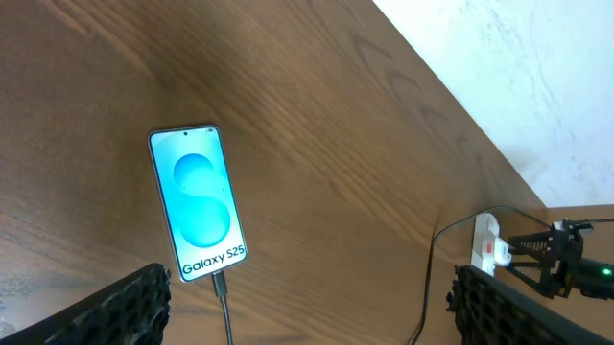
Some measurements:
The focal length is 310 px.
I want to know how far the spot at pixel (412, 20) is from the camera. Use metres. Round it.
0.55 m.
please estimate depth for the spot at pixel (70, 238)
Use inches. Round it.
10 in.
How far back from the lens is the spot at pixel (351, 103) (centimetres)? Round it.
47 cm.
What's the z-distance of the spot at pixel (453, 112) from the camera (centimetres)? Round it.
67 cm.
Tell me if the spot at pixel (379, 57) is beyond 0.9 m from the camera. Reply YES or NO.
NO.
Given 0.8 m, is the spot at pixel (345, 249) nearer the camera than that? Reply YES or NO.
YES.
